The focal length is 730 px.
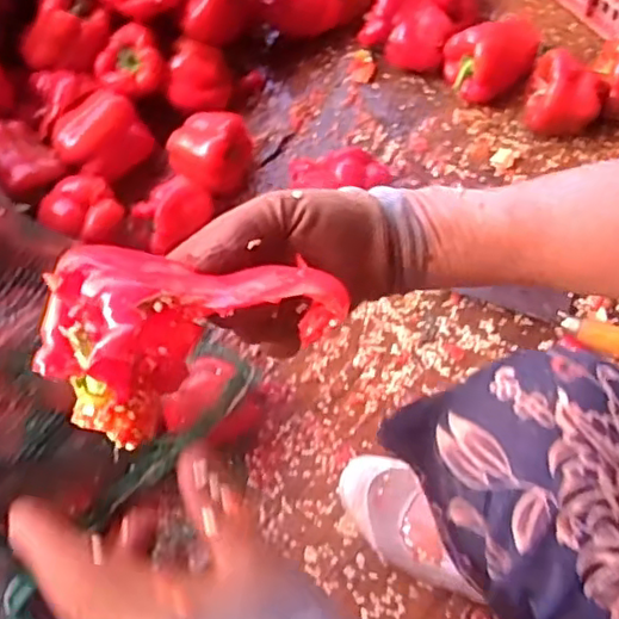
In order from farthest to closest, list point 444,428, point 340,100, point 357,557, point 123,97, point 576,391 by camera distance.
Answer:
point 340,100
point 123,97
point 357,557
point 444,428
point 576,391

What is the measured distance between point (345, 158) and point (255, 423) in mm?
315

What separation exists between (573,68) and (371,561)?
0.607 m

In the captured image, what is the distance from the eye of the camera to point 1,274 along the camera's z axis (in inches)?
26.66

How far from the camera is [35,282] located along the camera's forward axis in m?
0.686

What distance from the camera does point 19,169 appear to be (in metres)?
0.824

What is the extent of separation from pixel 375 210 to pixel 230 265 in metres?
0.091

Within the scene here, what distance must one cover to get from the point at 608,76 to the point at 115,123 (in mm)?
602

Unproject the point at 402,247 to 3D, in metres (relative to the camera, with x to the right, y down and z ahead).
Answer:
(0.053, -0.035, 0.413)

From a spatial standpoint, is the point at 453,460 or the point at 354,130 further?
the point at 354,130

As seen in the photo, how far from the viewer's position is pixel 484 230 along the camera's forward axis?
41.7cm

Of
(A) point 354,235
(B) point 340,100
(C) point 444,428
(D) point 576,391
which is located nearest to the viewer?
(D) point 576,391

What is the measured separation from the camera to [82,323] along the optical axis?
0.346 m

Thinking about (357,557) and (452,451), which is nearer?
(452,451)

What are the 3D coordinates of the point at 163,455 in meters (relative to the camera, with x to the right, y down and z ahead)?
(-0.139, 0.139, 0.703)

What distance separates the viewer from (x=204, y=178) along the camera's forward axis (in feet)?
2.760

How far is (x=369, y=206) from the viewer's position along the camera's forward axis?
40.8 centimetres

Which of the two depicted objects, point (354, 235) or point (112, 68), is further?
point (112, 68)

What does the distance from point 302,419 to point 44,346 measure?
1.503 ft

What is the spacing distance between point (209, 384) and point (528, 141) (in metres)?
0.526

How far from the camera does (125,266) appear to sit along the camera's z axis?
1.152ft

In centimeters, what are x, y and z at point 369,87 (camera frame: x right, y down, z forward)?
(7.9, -29.1, 96.7)

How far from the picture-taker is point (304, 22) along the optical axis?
96.7 centimetres
